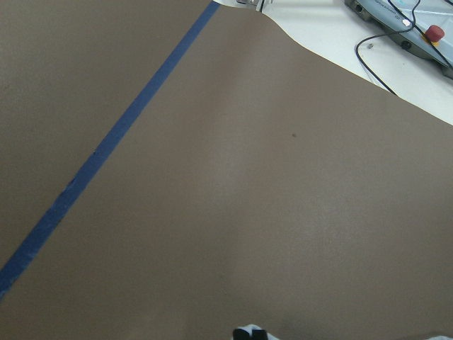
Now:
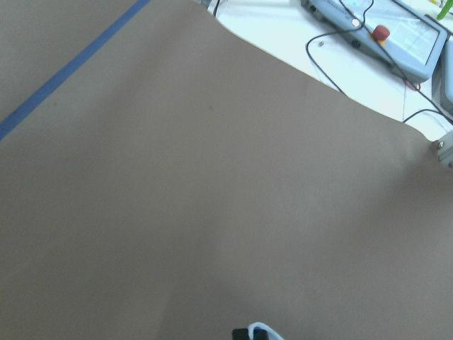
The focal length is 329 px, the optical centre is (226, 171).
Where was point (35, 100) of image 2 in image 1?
[167, 69]
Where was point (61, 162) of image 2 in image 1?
[205, 132]
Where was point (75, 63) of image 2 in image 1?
[194, 30]
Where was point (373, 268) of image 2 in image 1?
out of view
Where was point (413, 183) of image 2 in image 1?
out of view
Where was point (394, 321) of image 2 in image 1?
out of view
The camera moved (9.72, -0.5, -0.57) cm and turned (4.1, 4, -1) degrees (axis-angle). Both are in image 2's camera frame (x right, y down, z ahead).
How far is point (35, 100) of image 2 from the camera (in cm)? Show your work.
Same point in image 1: (167, 69)
Lens distortion: small
Without the rotation = (167, 69) rotated by (-4.1, -4, 1) degrees = (146, 92)
Shift in x = 146 - 35 = 111 px
Pixels from centre = 146 - 226 = -80 px
Depth = (focal length * move right - pixels from centre * move ahead) / shift = (329 * 9.72 - (-80) * (-0.57)) / 111 = (3197.88 - 45.6) / 111 = 3152.28 / 111 = 28.4 cm
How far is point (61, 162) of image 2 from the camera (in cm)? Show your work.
Same point in image 1: (205, 132)
Lens distortion: small
Without the rotation = (205, 132) rotated by (-4.1, -4, 1) degrees = (182, 155)
Shift in x = 182 - 61 = 121 px
Pixels from centre = 182 - 226 = -44 px
Depth = (focal length * move right - pixels from centre * move ahead) / shift = (329 * 9.72 - (-44) * (-0.57)) / 121 = (3197.88 - 25.08) / 121 = 3172.8 / 121 = 26.2 cm
